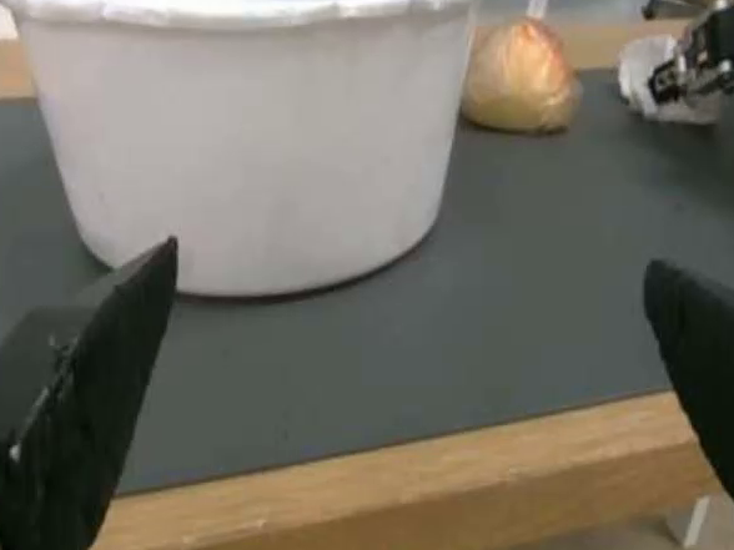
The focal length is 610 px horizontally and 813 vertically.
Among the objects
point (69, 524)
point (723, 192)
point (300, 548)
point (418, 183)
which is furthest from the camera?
point (723, 192)

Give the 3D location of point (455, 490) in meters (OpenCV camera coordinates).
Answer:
(0.029, 0.052, 0.194)

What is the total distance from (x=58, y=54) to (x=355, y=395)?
14.8cm

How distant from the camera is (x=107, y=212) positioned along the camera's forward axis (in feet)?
0.839

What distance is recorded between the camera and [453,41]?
268 millimetres

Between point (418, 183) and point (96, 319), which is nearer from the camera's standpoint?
point (96, 319)

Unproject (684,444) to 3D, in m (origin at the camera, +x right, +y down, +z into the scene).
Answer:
(0.112, 0.045, 0.212)

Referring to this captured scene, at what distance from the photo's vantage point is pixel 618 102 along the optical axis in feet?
1.745

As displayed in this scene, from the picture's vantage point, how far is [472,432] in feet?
0.702

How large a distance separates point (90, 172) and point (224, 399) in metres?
0.097

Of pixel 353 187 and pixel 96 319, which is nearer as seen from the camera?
pixel 96 319

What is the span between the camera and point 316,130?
23.9 cm

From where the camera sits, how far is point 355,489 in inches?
7.55

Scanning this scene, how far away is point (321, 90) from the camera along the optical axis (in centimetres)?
23.1

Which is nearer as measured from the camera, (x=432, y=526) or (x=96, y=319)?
(x=96, y=319)

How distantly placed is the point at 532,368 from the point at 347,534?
9.6 cm

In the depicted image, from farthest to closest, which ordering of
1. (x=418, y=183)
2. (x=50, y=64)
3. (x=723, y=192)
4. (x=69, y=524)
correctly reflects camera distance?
(x=723, y=192) > (x=418, y=183) > (x=50, y=64) > (x=69, y=524)

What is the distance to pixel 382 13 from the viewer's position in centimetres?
22.6

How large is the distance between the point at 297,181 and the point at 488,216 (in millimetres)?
138

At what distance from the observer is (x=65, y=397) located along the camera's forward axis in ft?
0.285

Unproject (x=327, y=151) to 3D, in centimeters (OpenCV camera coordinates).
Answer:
(-1.5, -3.8, 24.5)

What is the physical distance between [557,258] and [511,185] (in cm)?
8.0
